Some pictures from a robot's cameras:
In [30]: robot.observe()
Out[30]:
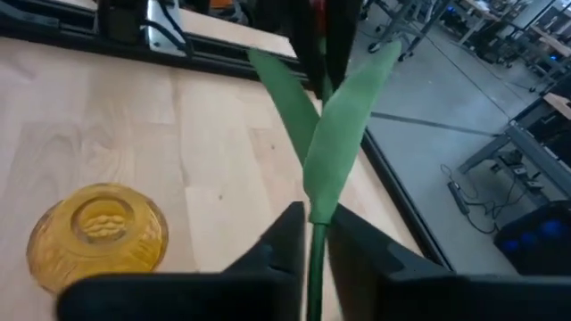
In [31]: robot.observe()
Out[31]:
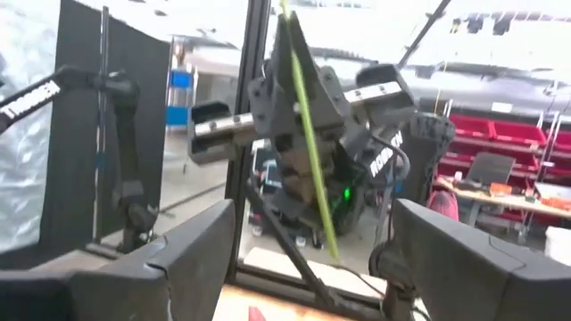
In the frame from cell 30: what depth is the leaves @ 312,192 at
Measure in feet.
roughly 0.3 ft
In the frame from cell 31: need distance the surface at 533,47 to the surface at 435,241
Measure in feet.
roughly 16.6 ft
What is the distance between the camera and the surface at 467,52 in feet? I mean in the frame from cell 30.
roughly 17.4 ft
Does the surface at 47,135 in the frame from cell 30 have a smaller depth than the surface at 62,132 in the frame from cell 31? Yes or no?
yes
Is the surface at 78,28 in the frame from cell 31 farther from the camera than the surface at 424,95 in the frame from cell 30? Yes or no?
no
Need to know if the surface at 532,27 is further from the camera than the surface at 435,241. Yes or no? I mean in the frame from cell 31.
yes
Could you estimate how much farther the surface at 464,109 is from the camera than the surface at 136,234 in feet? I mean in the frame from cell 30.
roughly 11.1 ft
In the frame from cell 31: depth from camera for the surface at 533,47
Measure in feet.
roughly 12.2 ft
